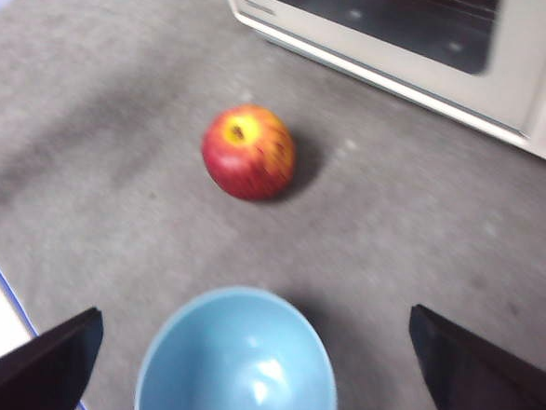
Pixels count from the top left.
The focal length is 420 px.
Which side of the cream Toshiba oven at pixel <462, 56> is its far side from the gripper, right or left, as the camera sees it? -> right
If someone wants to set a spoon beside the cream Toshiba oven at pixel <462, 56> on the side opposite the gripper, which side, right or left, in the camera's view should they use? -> right
